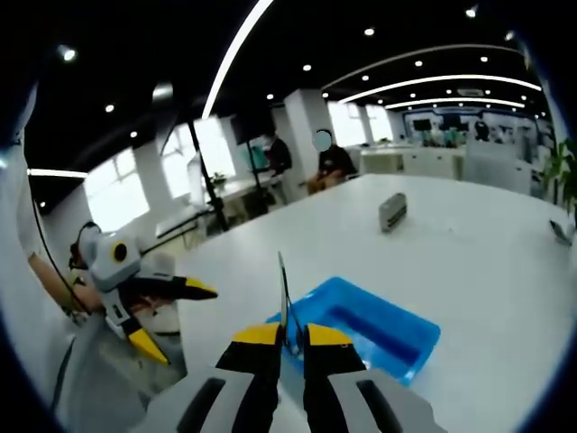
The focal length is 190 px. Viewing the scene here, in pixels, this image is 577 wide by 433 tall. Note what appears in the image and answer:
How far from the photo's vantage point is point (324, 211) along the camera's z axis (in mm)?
679

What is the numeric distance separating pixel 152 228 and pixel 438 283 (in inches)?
175.03

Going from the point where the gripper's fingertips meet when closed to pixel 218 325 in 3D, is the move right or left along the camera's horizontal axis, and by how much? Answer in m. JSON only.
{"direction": "left", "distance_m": 0.130}

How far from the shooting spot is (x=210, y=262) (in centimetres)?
52.6

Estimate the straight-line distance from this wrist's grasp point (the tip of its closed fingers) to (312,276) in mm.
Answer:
240

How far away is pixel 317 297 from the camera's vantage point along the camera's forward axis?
0.246 metres

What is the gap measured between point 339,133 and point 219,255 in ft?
16.540

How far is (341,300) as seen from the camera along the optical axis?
10.18 inches

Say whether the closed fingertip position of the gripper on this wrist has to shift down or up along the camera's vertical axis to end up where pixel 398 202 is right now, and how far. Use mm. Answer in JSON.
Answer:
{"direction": "up", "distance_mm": 134}

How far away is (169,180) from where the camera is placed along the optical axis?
3.316 metres

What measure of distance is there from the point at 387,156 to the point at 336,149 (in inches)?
44.67

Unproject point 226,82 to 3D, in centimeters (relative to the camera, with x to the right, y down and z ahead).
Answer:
(-114.8, -265.4, 251.7)

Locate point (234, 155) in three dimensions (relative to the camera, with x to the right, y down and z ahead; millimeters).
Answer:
(-1255, -1685, 3924)

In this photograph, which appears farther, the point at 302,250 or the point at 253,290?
the point at 302,250

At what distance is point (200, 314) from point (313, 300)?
0.233m

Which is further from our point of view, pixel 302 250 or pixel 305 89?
pixel 305 89

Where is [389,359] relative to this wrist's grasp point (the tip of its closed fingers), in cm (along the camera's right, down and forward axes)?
(11.1, 8.7, 3.7)

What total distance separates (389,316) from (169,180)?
4262 mm

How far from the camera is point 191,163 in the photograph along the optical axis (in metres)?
0.812

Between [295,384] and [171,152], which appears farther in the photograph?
[171,152]

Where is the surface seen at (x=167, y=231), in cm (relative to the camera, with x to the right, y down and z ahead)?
(-49.4, 0.2, 65.1)

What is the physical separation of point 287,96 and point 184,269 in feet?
14.449

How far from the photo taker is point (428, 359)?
0.460 ft

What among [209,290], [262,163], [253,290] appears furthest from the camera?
[262,163]

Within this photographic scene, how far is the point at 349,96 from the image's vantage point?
417.8 centimetres

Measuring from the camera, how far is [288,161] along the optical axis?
98.89 inches

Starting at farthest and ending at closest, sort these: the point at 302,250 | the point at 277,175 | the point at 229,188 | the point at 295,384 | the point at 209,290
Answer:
the point at 229,188
the point at 277,175
the point at 302,250
the point at 209,290
the point at 295,384
